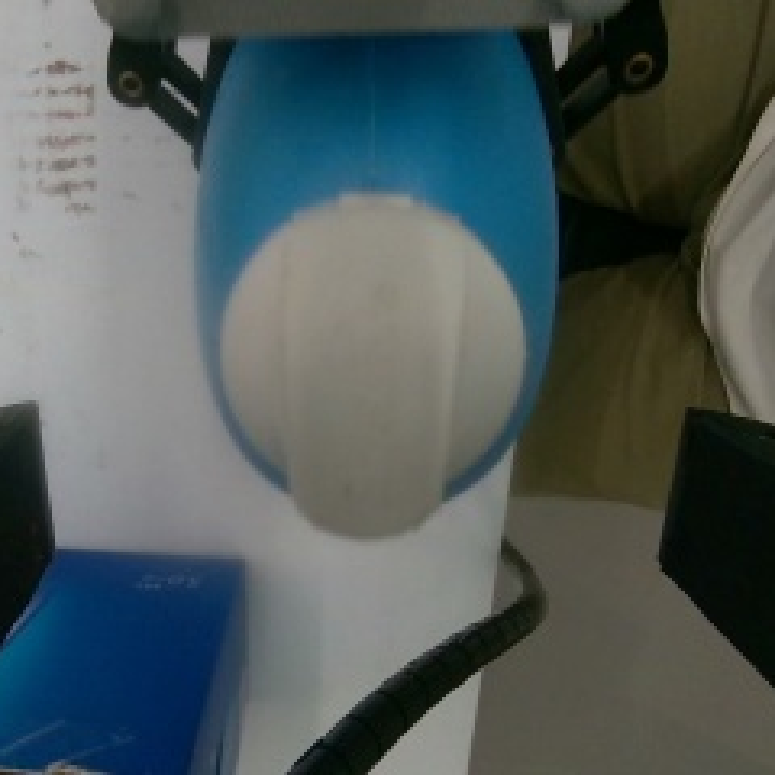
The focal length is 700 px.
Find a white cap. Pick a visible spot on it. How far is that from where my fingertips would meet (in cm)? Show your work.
Where the fingertips would meet: at (344, 435), depth: about 11.4 cm
White cap: at (372, 321), depth: about 7.3 cm
Forward = object depth - fingertip depth = 7.3 - 11.4 = -4.1 cm
Right of the fingertips: about 0.0 cm
Down from the fingertips: about -1.4 cm
Total distance = sqrt(forward^2 + right^2 + down^2) = sqrt((-4.1)^2 + 0.0^2 + (-1.4)^2) = 4.3 cm
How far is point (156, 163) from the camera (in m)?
0.347
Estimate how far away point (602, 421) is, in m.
0.461
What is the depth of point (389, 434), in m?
0.075
